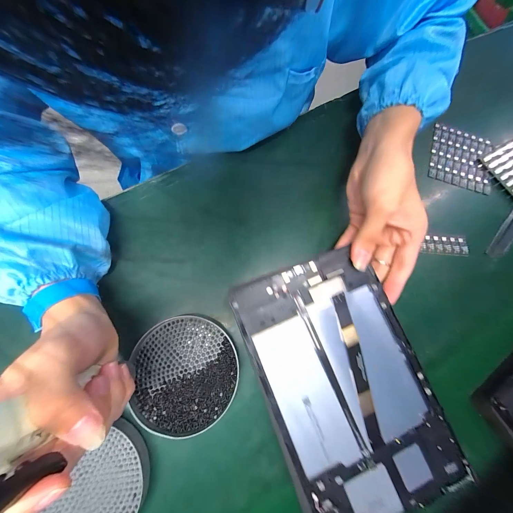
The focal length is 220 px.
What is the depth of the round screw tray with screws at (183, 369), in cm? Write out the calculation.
Opposite edges: (183, 315), (183, 438)
True size ≈ 13.6 cm
Apparent size = 438 - 315 = 123 px
Depth = focal length * true size / apparent size = 220 * 13.6 / 123 = 24.3 cm
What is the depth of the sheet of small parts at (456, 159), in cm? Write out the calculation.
Opposite edges: (429, 158), (489, 175)
True size ≈ 10.0 cm
Apparent size = sqrt((489 - 429)^2 + (175 - 158)^2) = 62 px
Depth = focal length * true size / apparent size = 220 * 10.0 / 62 = 35.5 cm
